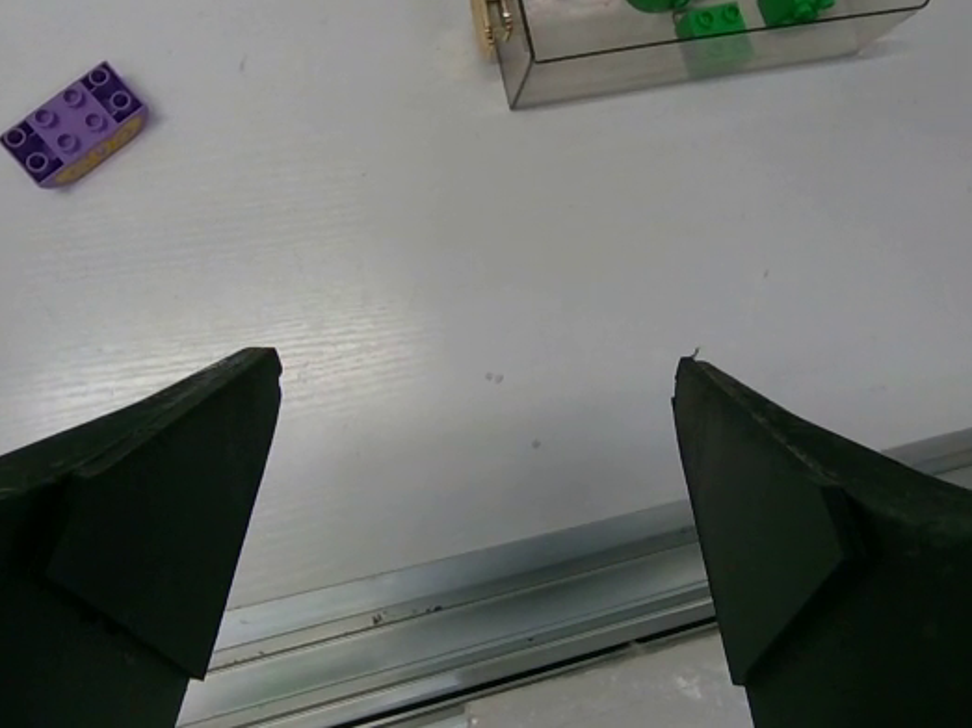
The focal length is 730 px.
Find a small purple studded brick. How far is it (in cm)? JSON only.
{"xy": [75, 125], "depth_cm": 34.9}
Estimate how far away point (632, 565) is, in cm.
37.9
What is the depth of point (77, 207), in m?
0.362
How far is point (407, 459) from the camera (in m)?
0.367
